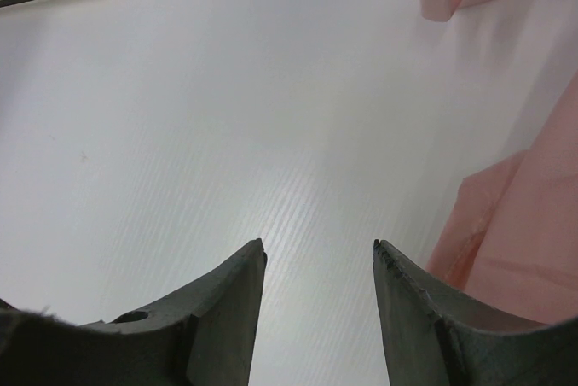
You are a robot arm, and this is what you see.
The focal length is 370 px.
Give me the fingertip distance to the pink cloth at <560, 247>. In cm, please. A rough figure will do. ~12 centimetres.
